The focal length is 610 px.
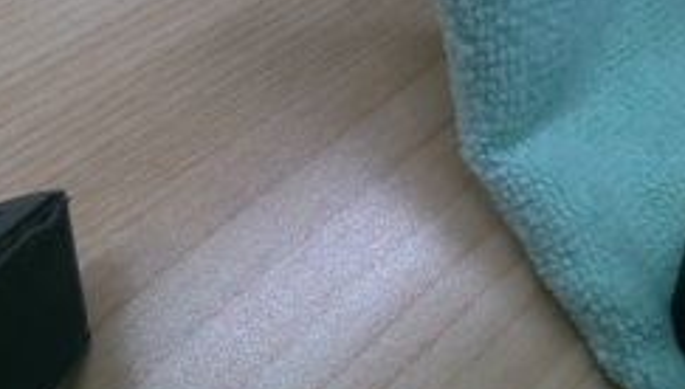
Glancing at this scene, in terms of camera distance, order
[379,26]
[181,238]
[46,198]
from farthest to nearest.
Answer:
[379,26], [181,238], [46,198]

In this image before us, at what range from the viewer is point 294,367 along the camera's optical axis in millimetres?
93

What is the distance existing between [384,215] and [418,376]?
27 millimetres

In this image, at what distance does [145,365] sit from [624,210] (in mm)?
77

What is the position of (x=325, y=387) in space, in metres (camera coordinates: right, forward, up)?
(-0.003, 0.092, -0.029)

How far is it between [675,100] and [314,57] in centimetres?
6.4

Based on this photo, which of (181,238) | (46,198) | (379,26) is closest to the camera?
(46,198)

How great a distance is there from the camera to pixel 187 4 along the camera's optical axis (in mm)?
124

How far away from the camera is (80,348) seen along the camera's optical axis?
91 mm

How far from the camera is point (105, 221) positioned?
10.3 centimetres

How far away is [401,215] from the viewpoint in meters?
0.105

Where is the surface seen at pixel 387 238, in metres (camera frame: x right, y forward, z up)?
(0.008, 0.103, -0.007)

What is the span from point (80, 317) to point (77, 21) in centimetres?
6.2

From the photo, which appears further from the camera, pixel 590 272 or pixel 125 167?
pixel 125 167

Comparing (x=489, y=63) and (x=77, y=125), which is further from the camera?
(x=77, y=125)

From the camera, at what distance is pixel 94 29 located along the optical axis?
0.394ft

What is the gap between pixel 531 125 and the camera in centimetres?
9.5

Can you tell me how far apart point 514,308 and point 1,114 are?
97 millimetres

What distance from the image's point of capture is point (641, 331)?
84 mm

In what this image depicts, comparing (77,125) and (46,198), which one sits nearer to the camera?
(46,198)

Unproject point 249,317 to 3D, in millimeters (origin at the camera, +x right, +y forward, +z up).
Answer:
(-15, 96, -19)

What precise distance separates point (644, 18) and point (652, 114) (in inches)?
0.73

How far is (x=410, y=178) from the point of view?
10.8cm
